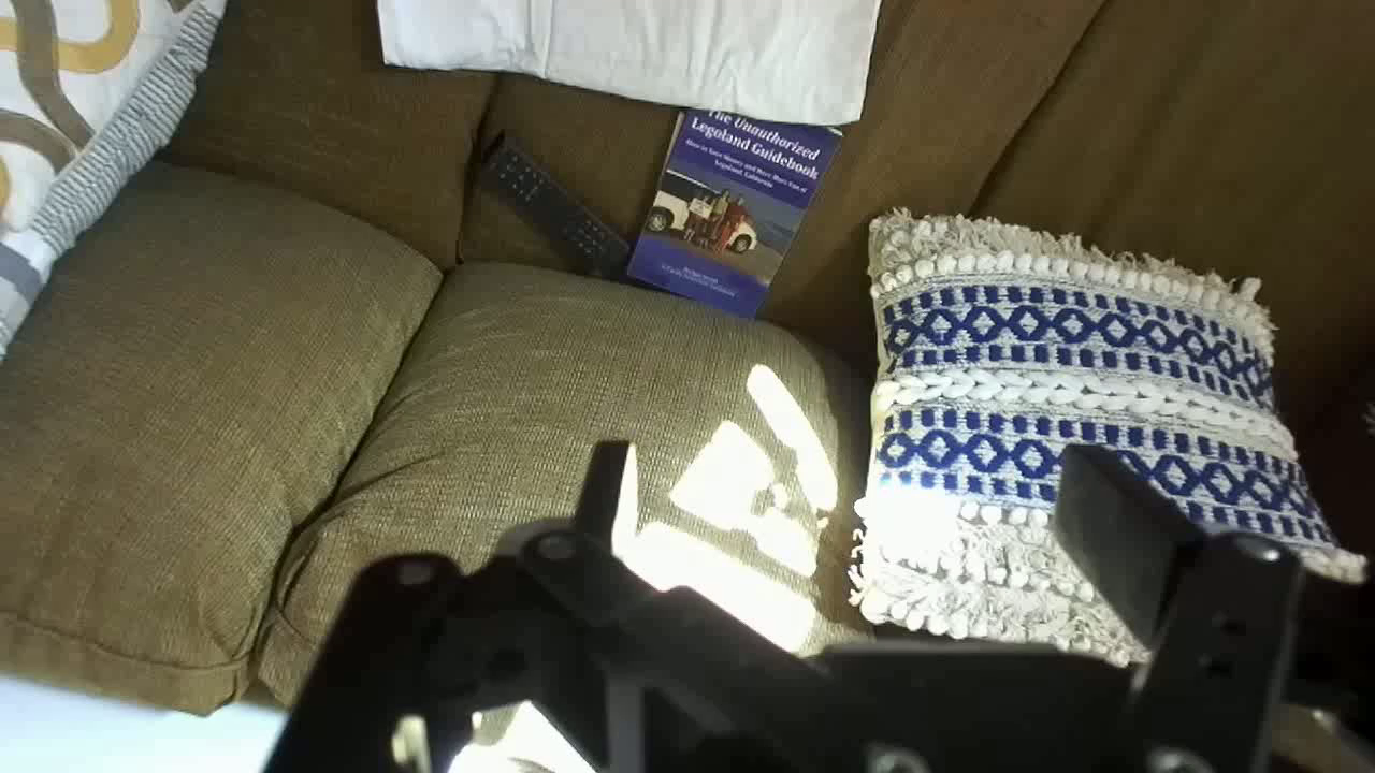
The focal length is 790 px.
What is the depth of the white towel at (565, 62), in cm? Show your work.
True size ≈ 47.5 cm
Opposite edges: (388, 62), (868, 62)
Apparent size = 868 − 388 = 480 px
Distance from the camera = focal length × true size ÷ apparent size = 790 × 47.5 ÷ 480 = 78.2 cm
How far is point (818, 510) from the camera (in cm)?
75.3
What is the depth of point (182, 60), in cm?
74.6
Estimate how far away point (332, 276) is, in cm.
79.3
